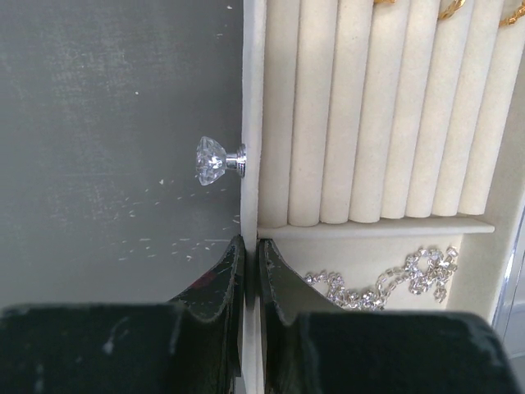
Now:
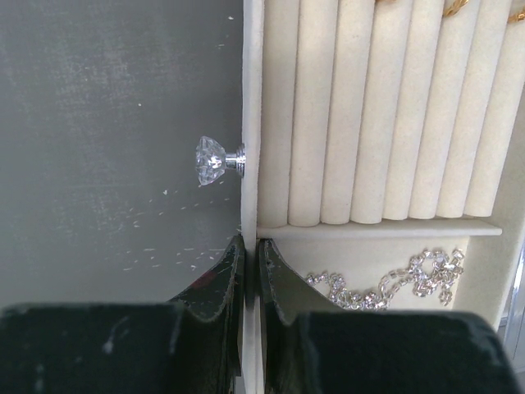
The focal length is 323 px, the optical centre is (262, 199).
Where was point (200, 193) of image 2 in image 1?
[197, 183]
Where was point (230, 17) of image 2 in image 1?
[229, 7]
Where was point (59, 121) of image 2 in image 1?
[55, 108]
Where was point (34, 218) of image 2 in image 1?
[29, 206]
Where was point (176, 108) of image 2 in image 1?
[174, 97]
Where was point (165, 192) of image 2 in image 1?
[161, 182]
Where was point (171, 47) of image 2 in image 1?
[169, 35]
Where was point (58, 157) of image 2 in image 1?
[53, 144]
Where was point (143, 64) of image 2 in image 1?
[140, 52]
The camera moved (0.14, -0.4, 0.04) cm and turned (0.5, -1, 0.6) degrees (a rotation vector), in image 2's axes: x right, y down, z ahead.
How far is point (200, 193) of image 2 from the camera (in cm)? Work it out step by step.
Same point in image 1: (197, 183)
Lens distortion: small
Without the rotation = (197, 183) rotated by (-0.5, 1, -0.6) degrees = (203, 187)
Parallax in y = 187 - 193 = -6 px, too small to triangulate
Depth ≈ 21.3 cm
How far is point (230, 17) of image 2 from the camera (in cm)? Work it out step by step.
Same point in image 1: (229, 7)
Lens distortion: small
Without the rotation = (229, 7) rotated by (-0.5, 1, -0.6) degrees = (233, 11)
Parallax in y = 11 - 17 = -6 px, too small to triangulate
Depth ≈ 18.6 cm
